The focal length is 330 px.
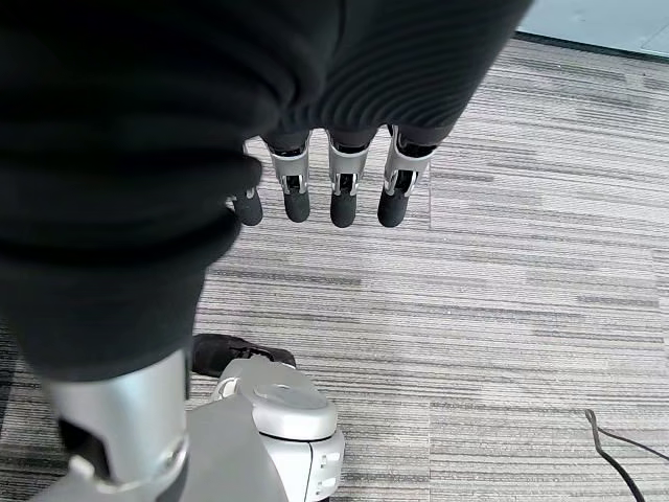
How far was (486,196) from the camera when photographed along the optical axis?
0.62 m

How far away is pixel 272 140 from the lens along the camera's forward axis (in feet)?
0.42

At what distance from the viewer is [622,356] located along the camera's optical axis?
0.57m

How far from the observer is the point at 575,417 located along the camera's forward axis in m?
0.55

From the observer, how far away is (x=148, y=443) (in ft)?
0.23

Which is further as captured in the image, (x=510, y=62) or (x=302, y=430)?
(x=510, y=62)

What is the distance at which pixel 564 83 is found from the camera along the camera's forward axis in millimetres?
671

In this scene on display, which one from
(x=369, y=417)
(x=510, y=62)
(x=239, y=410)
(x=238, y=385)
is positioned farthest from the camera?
(x=510, y=62)

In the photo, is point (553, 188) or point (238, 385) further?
point (553, 188)

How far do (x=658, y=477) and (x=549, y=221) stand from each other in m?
0.47

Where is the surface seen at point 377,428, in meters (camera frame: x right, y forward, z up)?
(0.098, 0.533, -0.256)

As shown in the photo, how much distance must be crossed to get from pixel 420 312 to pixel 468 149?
12.96 inches

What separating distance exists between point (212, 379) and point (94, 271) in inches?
21.03

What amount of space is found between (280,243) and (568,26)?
28.35 inches

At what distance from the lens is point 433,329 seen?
564 millimetres

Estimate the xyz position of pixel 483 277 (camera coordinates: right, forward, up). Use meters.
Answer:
(0.295, 0.587, -0.016)

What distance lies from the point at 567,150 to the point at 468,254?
0.30 m

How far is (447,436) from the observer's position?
0.54 meters

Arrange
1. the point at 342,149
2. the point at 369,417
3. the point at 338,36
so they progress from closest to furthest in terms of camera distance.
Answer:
1. the point at 338,36
2. the point at 342,149
3. the point at 369,417

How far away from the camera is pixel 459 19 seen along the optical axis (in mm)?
59

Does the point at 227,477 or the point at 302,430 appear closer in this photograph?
the point at 227,477

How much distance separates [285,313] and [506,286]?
0.39 meters

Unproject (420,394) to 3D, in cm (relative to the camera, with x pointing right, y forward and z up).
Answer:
(17.0, 54.4, -20.7)
